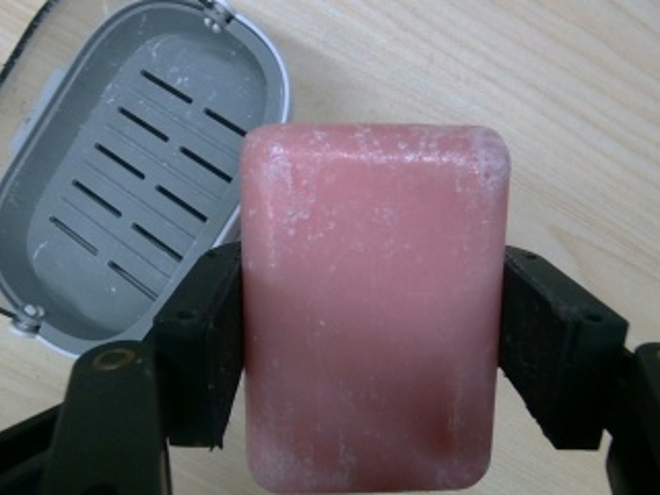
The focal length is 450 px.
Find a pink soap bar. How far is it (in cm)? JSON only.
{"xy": [374, 205], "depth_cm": 7.7}
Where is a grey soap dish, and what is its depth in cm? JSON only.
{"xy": [85, 196], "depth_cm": 17.0}
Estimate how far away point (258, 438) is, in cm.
8.3
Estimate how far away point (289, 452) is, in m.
0.082
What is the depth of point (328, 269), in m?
0.078
